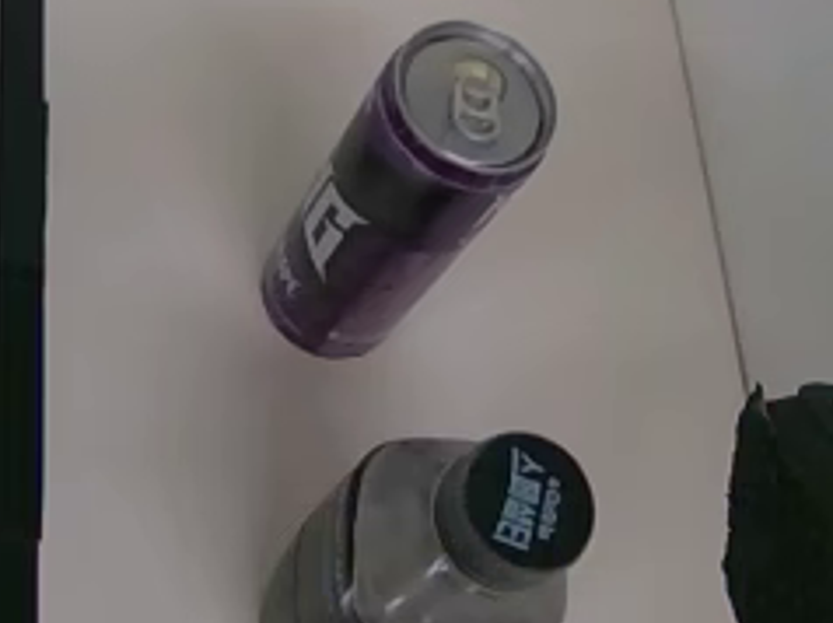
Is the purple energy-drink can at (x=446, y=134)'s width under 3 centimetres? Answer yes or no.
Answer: No.
